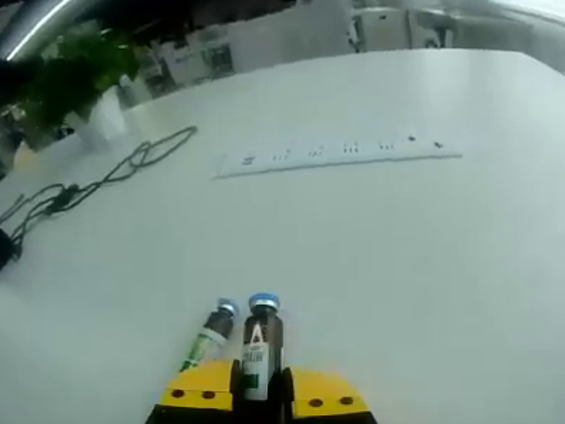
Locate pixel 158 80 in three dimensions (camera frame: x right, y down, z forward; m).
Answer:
(-1.801, -1.954, 3.874)

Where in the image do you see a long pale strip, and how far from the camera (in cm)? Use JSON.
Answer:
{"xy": [339, 157], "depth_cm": 33.4}

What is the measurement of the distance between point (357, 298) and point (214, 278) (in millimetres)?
116

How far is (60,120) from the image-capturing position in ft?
1.898

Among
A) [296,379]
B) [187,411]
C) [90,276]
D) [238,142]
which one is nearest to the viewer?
[187,411]

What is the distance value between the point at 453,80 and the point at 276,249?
1.588 feet

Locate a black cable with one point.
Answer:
(66,199)

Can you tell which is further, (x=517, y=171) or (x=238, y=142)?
(x=238, y=142)

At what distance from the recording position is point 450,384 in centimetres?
12.8

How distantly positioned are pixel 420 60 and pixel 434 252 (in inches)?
23.77

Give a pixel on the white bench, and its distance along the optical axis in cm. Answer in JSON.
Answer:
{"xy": [484, 253], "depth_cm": 18.7}

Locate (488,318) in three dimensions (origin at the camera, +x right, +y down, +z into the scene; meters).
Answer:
(0.131, 0.066, 0.150)

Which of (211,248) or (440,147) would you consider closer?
(211,248)

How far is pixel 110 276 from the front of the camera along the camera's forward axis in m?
0.269

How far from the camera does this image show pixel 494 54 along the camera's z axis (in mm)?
594

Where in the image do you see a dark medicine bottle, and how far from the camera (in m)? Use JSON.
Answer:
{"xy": [258, 347], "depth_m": 0.108}

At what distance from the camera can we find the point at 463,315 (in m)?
0.158

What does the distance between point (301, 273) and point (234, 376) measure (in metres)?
0.135

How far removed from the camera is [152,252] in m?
0.283

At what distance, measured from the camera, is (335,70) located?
64.1 cm

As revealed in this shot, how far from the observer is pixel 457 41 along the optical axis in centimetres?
132.9
